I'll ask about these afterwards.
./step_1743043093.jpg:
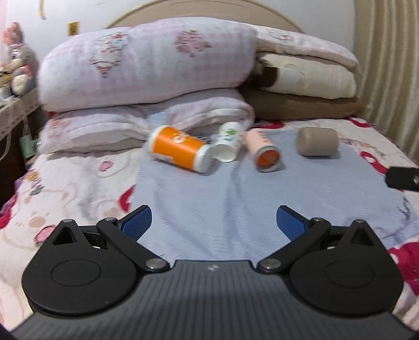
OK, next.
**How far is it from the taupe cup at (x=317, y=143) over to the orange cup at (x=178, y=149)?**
34 centimetres

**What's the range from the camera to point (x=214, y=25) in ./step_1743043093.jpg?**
42 centimetres

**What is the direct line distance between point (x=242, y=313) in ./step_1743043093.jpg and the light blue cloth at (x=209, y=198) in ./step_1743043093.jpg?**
32 centimetres

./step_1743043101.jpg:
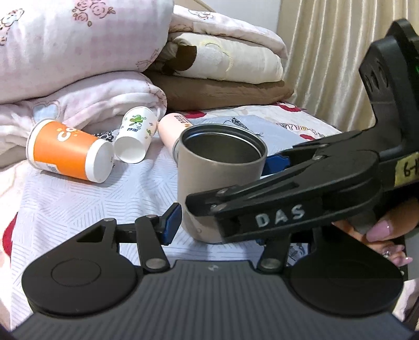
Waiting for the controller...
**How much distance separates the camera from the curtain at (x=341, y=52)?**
82 centimetres

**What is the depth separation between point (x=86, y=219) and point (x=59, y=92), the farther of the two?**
9 centimetres

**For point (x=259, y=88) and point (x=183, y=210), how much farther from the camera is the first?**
55 centimetres

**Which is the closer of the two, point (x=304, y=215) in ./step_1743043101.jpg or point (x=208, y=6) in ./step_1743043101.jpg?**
point (x=304, y=215) in ./step_1743043101.jpg

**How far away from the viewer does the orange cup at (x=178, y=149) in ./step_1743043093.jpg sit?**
40 centimetres

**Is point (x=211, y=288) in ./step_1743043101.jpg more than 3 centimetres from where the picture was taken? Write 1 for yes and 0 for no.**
1

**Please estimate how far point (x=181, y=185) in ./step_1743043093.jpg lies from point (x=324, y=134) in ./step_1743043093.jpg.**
37 centimetres

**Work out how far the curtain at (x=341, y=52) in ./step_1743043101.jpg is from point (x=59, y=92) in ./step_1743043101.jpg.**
129 centimetres

